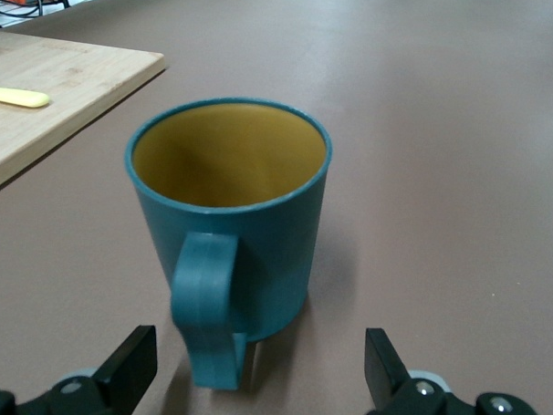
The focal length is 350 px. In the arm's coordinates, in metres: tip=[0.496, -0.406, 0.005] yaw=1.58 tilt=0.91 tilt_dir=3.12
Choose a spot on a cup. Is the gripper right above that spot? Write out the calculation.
Cup: at (229, 216)
Spot straight below the gripper: (262, 333)
Offset right in the image ≈ -0.009 m
Offset up in the image ≈ 0.000 m
Image right, in the arm's axes = (cos(yaw), sin(yaw)) = (cos(1.58), sin(1.58)) = (-0.009, 1.000)
Image up, in the arm's axes = (-sin(yaw), cos(yaw)) = (-1.000, -0.009)
Move = offset right × image right + offset up × image up = -0.009 × (-0.009, 1.000) + 0.000 × (-1.000, -0.009) = (0.000, -0.009) m
Target = tip + move = (0.496, -0.406) + (0.000, -0.009) = (0.496, -0.415) m
Length of the move = √(0.000² + (-0.009)²) = 0.009 m
Lined up (within 0.02 m)? 0.009 < 0.02, so yes
